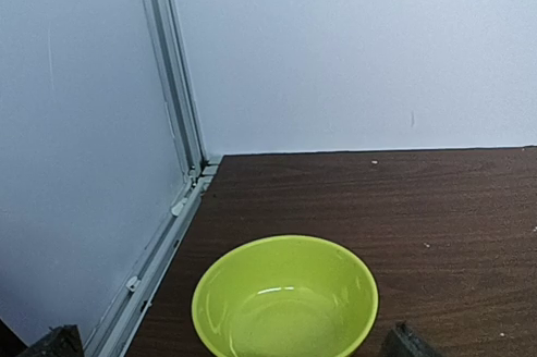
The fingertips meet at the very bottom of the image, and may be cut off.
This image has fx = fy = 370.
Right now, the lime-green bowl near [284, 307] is 16.7 centimetres from the gripper tips.
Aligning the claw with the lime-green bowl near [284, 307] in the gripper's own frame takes 3.8 centimetres to the right and 11.0 centimetres down.
